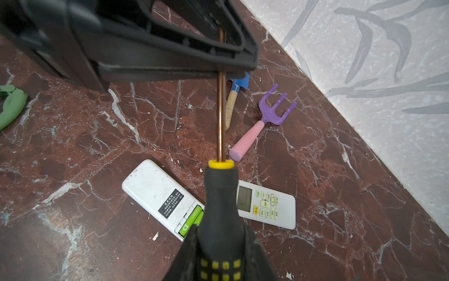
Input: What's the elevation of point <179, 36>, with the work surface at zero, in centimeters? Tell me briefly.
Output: It's 23 cm up.
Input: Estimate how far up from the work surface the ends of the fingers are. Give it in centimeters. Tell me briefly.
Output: I'd estimate 17 cm.
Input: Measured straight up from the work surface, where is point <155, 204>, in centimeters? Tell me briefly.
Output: Its height is 2 cm.
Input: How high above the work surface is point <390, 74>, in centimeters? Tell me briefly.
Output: Its height is 11 cm.
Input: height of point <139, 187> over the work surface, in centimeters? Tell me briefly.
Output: Its height is 2 cm.
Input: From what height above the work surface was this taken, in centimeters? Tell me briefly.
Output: It's 28 cm up.
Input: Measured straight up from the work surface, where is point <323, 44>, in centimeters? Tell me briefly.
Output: Its height is 6 cm.
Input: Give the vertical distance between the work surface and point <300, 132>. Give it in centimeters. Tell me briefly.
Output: Its height is 0 cm.
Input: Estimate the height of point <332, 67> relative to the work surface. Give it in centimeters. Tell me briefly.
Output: Its height is 4 cm.
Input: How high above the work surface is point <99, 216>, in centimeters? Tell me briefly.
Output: It's 0 cm up.
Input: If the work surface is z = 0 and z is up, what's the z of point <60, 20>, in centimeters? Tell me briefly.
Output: Its height is 24 cm.
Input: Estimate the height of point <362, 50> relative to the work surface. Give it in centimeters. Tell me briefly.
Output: Its height is 11 cm.
